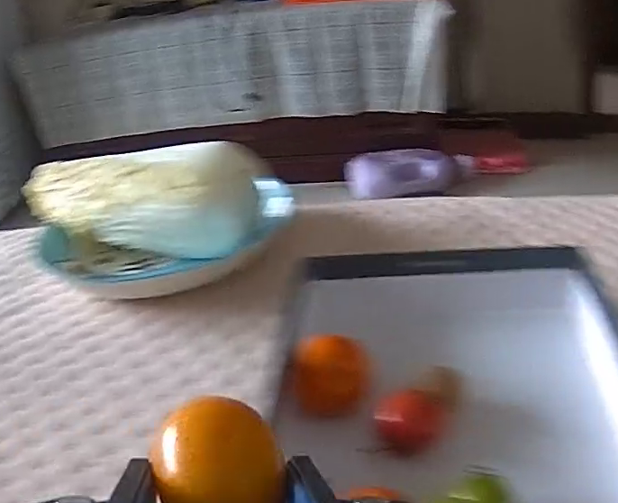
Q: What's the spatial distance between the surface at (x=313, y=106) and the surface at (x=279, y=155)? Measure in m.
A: ~0.17m
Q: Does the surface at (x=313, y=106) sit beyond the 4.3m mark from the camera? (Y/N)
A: N
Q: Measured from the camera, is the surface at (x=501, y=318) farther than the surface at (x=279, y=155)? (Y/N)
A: N
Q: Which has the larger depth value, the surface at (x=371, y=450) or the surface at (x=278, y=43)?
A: The surface at (x=278, y=43)
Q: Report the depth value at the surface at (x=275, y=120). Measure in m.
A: ~1.80m
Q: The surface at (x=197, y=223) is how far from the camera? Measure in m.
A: ~0.46m
